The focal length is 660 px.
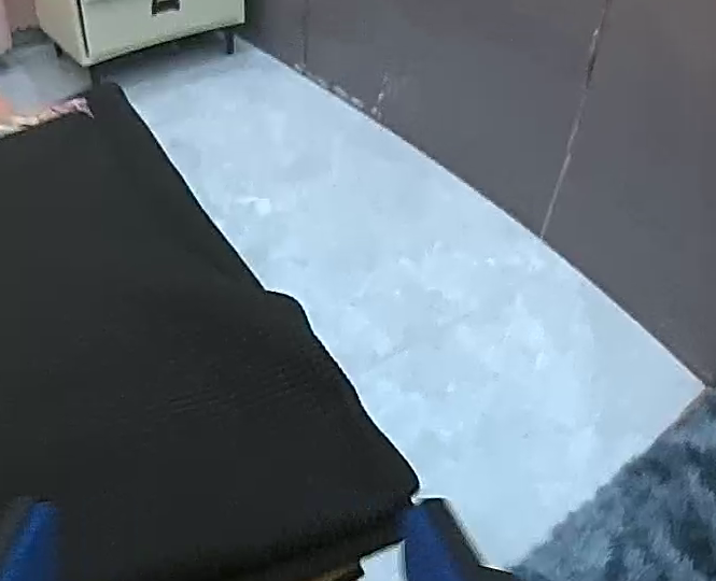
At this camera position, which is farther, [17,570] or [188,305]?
[188,305]

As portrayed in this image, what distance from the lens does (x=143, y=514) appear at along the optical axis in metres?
0.198

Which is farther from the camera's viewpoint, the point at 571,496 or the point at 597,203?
the point at 597,203

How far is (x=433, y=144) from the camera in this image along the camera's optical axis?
57.19 inches

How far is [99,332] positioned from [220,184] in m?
1.088

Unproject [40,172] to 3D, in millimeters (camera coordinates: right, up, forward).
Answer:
(-174, 68, 342)

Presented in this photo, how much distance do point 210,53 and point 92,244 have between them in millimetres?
1616

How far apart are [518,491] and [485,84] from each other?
0.793 metres

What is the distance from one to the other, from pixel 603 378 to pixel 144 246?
0.845 m

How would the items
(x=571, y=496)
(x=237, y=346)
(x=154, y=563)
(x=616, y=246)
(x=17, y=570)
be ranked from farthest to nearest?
1. (x=616, y=246)
2. (x=571, y=496)
3. (x=237, y=346)
4. (x=154, y=563)
5. (x=17, y=570)

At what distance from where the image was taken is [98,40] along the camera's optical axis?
1.405m

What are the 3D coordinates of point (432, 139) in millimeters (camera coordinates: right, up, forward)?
(168, 328, 1448)

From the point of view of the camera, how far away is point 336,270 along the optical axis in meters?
1.140

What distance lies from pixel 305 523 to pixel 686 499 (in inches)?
30.84

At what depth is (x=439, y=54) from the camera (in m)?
1.328

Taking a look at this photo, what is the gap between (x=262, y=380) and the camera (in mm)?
247

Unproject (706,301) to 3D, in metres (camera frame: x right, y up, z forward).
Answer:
(0.592, -0.010, 1.030)

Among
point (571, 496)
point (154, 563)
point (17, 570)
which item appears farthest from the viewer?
point (571, 496)

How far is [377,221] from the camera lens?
125.3 centimetres

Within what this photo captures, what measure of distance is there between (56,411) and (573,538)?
2.324 feet

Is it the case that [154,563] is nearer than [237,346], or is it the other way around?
[154,563]

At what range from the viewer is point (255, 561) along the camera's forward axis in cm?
19.4

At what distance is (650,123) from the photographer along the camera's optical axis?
1017 millimetres
